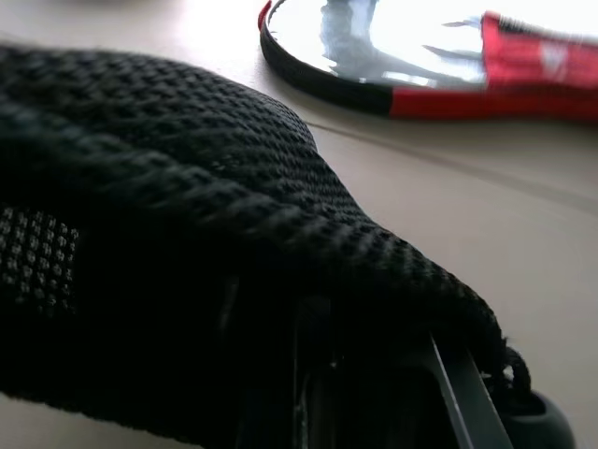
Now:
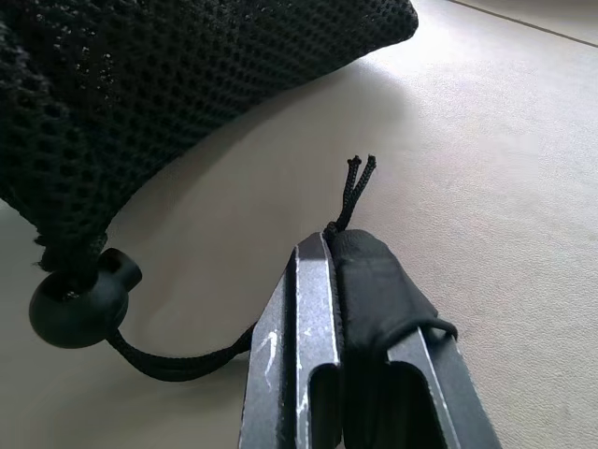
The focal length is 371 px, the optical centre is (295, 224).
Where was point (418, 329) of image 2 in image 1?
on the gripper
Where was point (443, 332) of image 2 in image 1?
on the gripper
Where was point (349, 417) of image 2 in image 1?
on the gripper
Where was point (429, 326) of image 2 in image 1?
on the gripper
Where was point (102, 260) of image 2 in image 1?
on the gripper
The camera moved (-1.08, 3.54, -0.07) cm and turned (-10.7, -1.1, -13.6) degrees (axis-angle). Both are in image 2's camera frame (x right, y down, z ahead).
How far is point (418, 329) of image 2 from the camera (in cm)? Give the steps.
Match in image 1: it moves with the camera, so can't triangulate
Depth ≈ 6.1 cm
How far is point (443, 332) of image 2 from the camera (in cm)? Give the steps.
Match in image 1: it moves with the camera, so can't triangulate
Depth ≈ 6.2 cm
